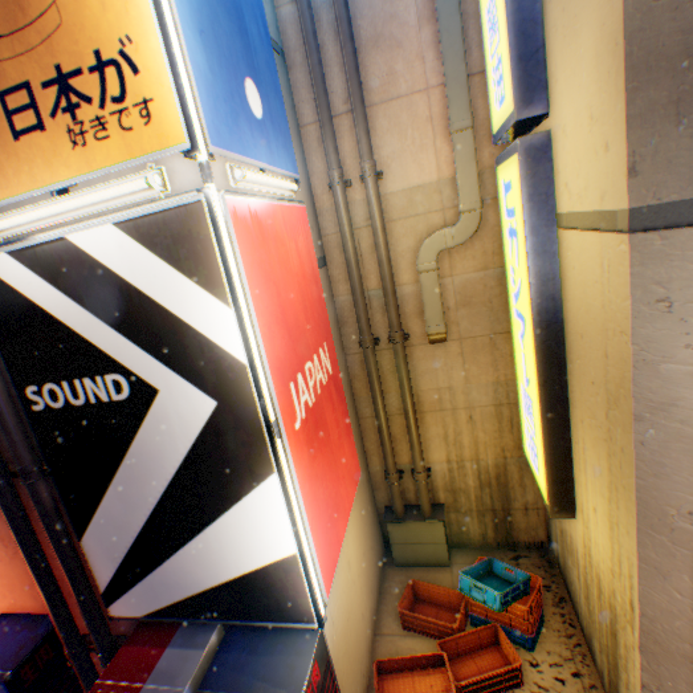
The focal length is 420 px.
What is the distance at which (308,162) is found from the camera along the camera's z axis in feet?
21.9

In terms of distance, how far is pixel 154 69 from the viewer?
310 cm

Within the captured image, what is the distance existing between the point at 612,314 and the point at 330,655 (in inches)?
178

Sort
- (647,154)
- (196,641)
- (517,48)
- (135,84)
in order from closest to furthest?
(647,154)
(135,84)
(517,48)
(196,641)

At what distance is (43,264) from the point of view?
3.72m

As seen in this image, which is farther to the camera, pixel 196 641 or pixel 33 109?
pixel 196 641

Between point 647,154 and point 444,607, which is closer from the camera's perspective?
point 647,154

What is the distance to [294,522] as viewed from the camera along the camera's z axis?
13.3ft

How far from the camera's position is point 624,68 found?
2.80 metres

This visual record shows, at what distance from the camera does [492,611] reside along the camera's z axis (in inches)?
246

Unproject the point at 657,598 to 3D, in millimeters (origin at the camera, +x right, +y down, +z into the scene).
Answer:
(2588, 2106, 3648)

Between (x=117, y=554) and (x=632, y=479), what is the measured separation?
5158 millimetres

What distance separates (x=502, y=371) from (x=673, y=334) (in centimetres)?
409

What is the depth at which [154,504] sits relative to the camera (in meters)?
4.28

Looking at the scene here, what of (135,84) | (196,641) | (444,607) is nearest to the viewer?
(135,84)

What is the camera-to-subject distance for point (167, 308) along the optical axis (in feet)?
11.9

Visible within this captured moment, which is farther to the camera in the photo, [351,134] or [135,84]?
[351,134]

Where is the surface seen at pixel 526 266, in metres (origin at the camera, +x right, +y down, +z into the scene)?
(2.00, -0.88, 4.89)

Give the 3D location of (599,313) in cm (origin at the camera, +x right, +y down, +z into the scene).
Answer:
(215, -28, 376)

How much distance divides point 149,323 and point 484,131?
5259 millimetres

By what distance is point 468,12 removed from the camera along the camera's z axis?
5.81 m

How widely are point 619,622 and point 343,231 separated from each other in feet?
18.8

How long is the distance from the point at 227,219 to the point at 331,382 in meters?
3.04
